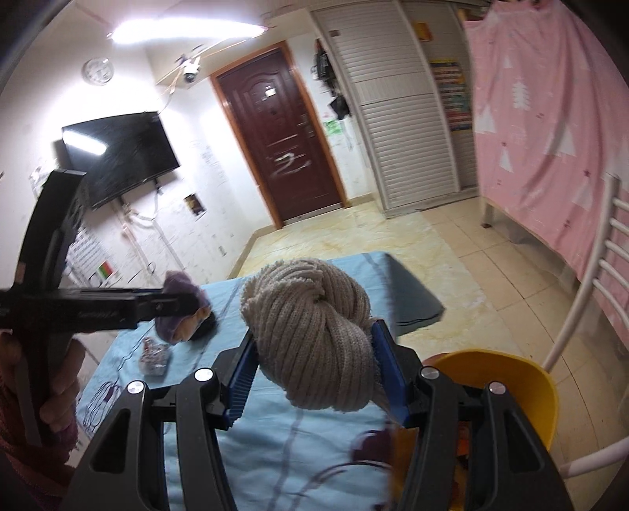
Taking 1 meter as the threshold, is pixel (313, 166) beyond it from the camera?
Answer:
Yes
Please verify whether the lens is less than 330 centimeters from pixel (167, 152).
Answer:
Yes
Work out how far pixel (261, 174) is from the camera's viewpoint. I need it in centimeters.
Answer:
About 255.7 centimeters.
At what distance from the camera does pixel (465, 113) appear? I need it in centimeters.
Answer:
Depth: 152.6 centimeters.
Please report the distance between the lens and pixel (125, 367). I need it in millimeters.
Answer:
About 310 millimeters.
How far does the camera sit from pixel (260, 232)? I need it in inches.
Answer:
Pixel (260, 232) sits about 114.1 inches away.
